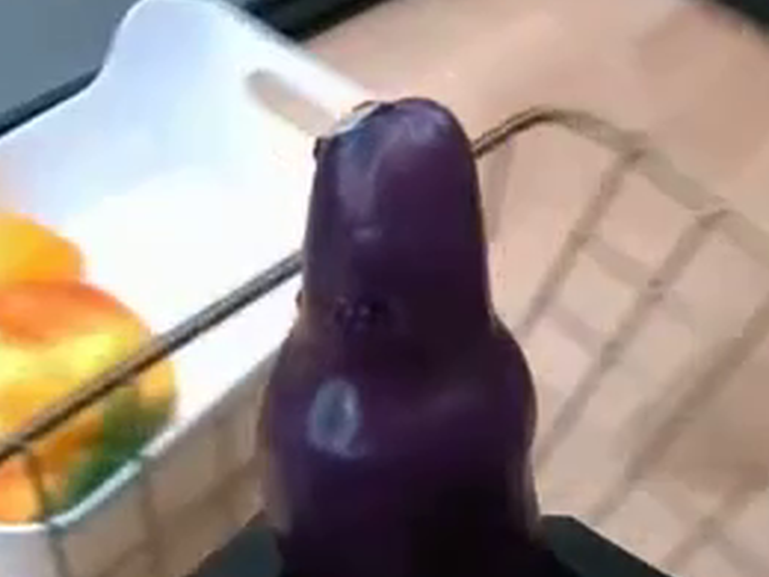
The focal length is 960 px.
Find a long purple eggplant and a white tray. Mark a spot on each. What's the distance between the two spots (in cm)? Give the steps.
Long purple eggplant: at (397, 397), depth ≈ 7.5 cm
White tray: at (161, 170), depth ≈ 40.4 cm
Gap across the image ≈ 12.4 cm
Depth gap = 40.4 − 7.5 = 32.9 cm
Total distance = √(gap across the image² + depth gap²) = √(12.4² + 32.9²) = 35.2 cm
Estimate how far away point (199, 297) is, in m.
0.380
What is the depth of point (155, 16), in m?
0.361
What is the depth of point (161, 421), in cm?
27.5
